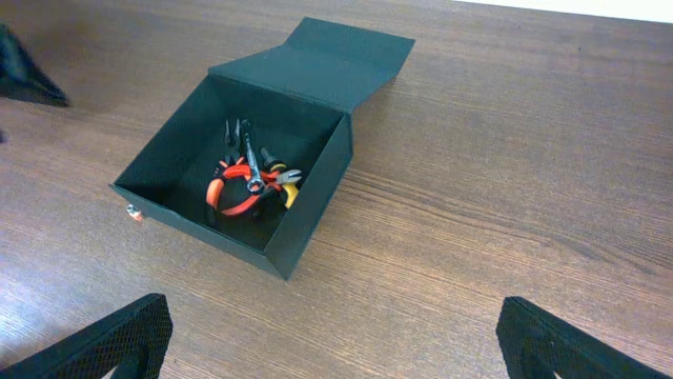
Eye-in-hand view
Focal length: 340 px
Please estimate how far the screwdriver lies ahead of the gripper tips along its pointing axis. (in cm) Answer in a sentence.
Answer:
To be level with the screwdriver, the gripper must still advance 32.3 centimetres.
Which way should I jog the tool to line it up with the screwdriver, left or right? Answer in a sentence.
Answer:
Compared with the jaws, the screwdriver is off to the left.
